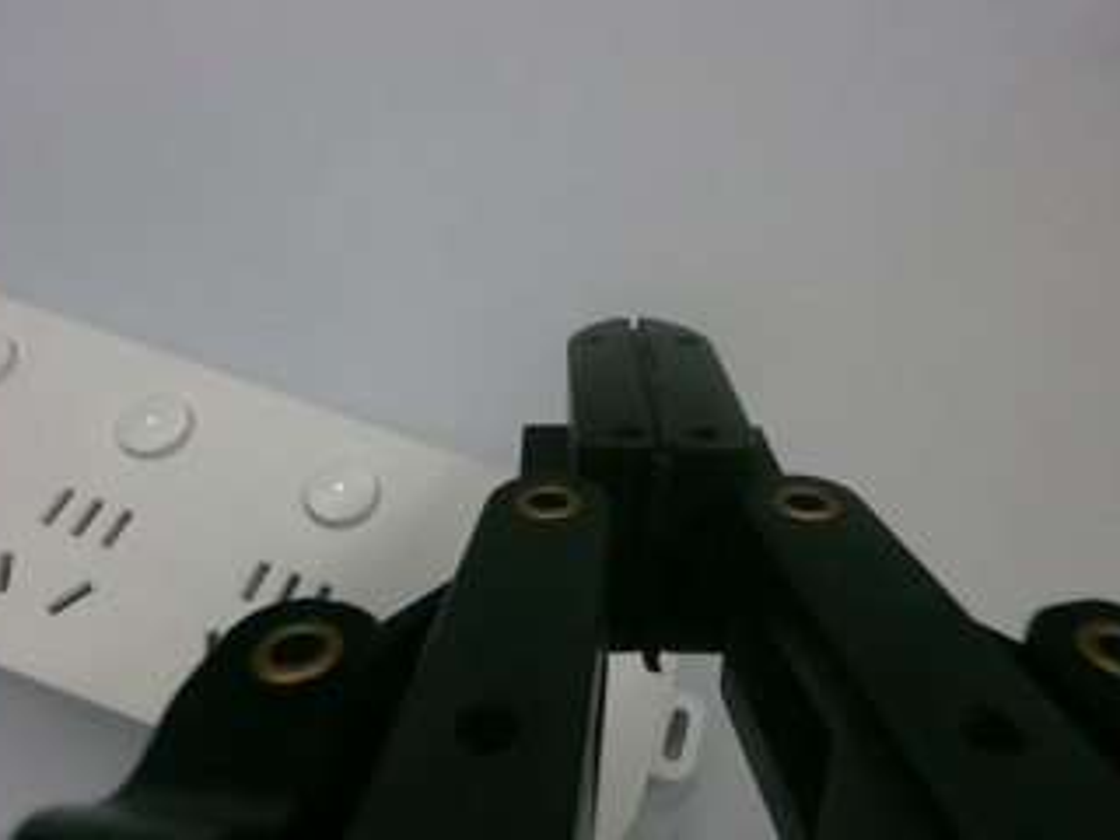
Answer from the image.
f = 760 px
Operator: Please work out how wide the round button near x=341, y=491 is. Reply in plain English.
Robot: For the round button near x=341, y=491, the width is 1.4 cm.
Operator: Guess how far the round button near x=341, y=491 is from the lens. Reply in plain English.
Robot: The photo places the round button near x=341, y=491 at a depth of 15.2 cm.
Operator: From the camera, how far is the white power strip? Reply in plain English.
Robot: The white power strip lies at roughly 14.6 cm from the camera.
